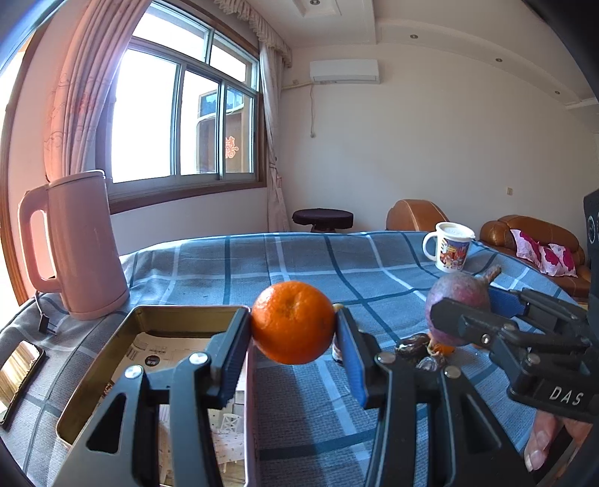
Work out which of the spot at pixel x=337, y=100 and the blue table at x=300, y=255 is closer to the camera.

blue table at x=300, y=255

How far off is the orange at x=292, y=322 from whoever took this picture in mm? Number only.

106

By what amount is the spot at pixel x=438, y=193 deeper than the spot at pixel x=267, y=451 in mm? Number only.

1981

I'm trying to tell which is farther from the camera, the gold tin at x=112, y=348 or the spot at pixel x=394, y=199.

spot at pixel x=394, y=199

How far off is the spot at pixel x=389, y=315 from whoever took this picture in mm? Number only.

304

Checking: how far is the spot at pixel x=456, y=369 from my camera right now in mm? Number only.

61

camera to the spot at pixel x=308, y=371 distance pls
Give it in mm. Number only.

210

